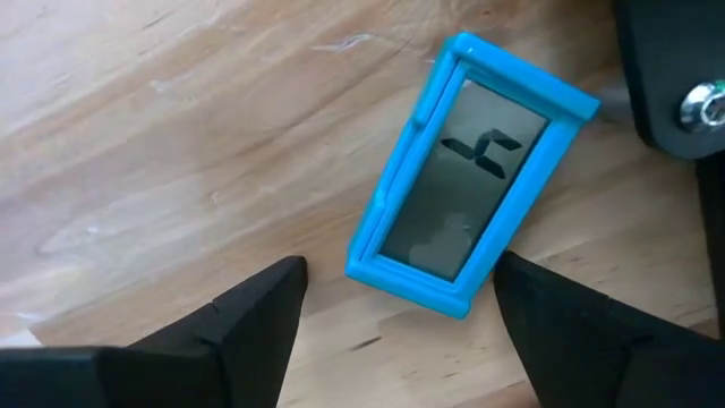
[request] What's the small blue-framed clock at pixel [500, 117]'s width (inches)?
[reply] Roughly 1.4 inches.
[request] How far does the small blue-framed clock at pixel [500, 117] lie from the point of view of this shot (inches)?
[reply] It's 3.3 inches away.
[request] The small blue-framed clock at pixel [500, 117], length end to end (inches)?
[reply] About 2.4 inches, I think.
